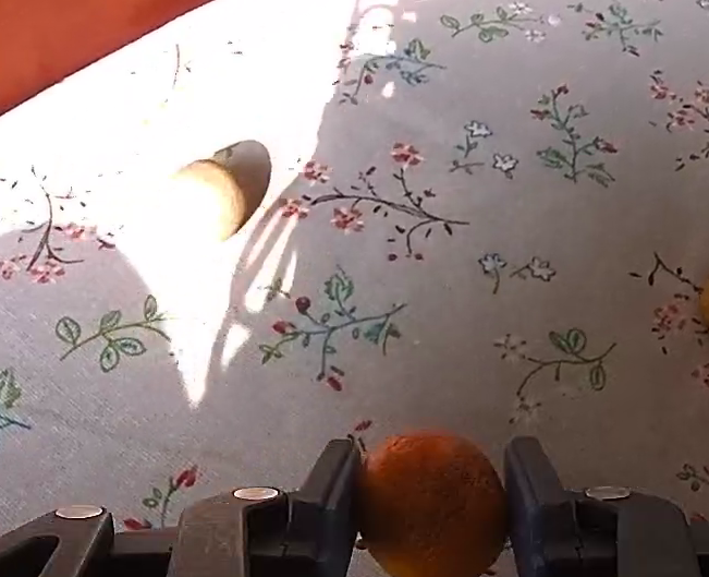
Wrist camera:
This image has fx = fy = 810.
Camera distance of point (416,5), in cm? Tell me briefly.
Maybe 33.7 cm.
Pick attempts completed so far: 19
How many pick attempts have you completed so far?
I have completed 19 pick attempts so far.
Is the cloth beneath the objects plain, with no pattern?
No, it has a floral print.
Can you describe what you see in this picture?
An orange, round fruit sits between two dark gripper fingers above a pale cloth printed with flowers and sprigs, with a pale round object lying in bright sunlight farther back.
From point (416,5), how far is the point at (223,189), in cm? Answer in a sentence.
My estimate is 14.9 cm.
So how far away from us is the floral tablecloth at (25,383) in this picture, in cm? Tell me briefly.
21.6 cm.
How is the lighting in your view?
Strong sunlight overexposes the upper left, while the rest of the cloth is in softer shade.
